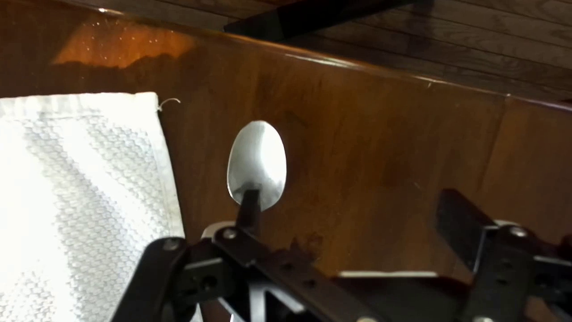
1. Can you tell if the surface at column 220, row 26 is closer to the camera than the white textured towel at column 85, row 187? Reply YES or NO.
NO
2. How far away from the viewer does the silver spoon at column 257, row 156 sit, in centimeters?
18.6 cm
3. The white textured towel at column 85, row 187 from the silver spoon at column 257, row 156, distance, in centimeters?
10.3 cm
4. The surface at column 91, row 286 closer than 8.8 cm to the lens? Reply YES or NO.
NO
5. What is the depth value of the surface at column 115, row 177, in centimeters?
19.0 cm
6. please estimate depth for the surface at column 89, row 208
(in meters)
0.194 m
